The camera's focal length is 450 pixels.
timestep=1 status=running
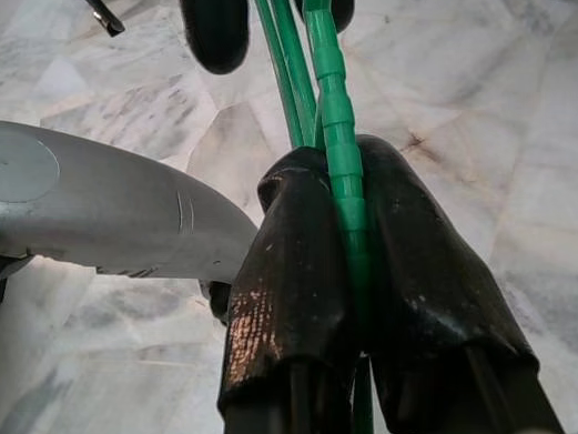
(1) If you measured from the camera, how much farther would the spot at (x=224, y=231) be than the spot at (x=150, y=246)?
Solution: The spot at (x=224, y=231) sits 5.8 cm further back.
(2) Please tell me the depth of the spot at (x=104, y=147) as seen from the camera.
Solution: 30.4 cm from the camera.
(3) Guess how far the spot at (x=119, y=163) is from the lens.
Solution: It's about 30.0 cm away.
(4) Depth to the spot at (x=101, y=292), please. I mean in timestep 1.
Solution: About 95.7 cm.
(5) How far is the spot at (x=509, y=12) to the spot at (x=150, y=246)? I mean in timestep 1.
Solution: About 103.3 cm.
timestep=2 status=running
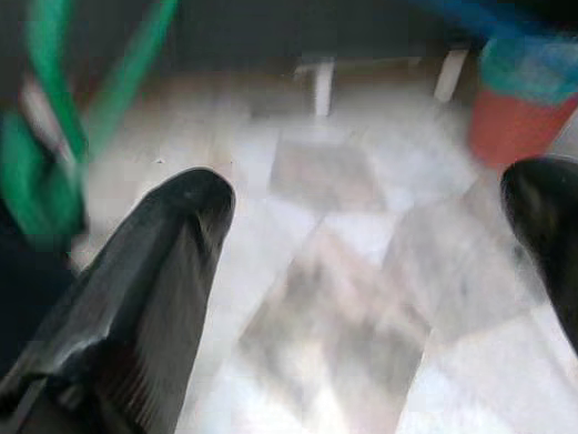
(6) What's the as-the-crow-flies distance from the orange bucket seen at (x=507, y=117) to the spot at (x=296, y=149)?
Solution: Just about 51.2 cm.
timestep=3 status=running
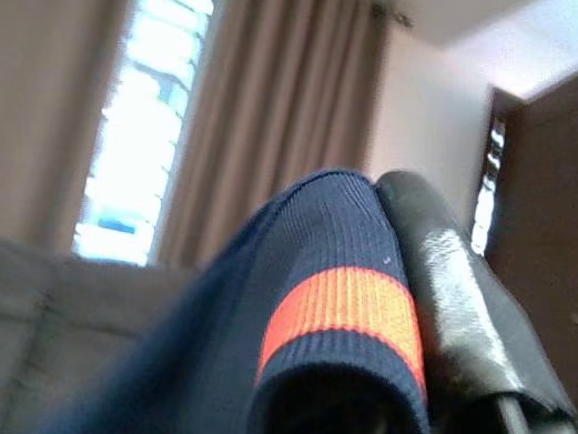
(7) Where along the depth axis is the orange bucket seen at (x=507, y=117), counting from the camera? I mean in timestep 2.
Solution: I'd estimate 101.6 cm.
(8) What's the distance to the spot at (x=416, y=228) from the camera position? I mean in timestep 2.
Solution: It's about 100.1 cm away.
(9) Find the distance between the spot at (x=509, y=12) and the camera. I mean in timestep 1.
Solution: Approximately 100.4 cm.
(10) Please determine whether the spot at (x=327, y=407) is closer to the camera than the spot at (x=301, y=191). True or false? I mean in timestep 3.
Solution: True
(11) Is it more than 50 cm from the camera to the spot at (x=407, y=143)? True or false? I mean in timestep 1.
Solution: True
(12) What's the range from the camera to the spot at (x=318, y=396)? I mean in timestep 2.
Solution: I'd estimate 74.6 cm.
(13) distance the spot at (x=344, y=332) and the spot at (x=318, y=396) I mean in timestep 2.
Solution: They're about 12.9 cm apart.
